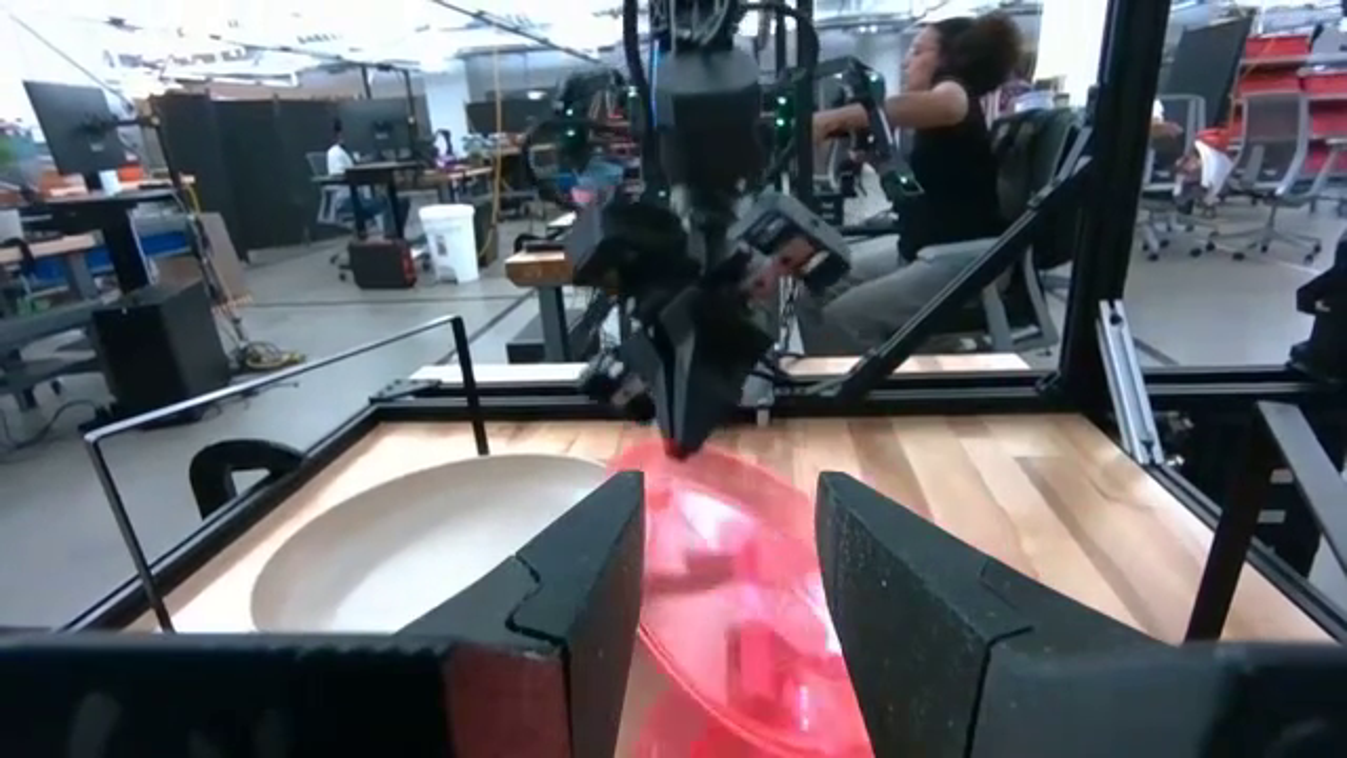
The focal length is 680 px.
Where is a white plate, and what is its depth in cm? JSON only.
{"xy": [394, 550], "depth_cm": 39.6}
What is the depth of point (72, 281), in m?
3.268
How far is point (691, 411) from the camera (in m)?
0.339
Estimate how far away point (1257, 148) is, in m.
4.248
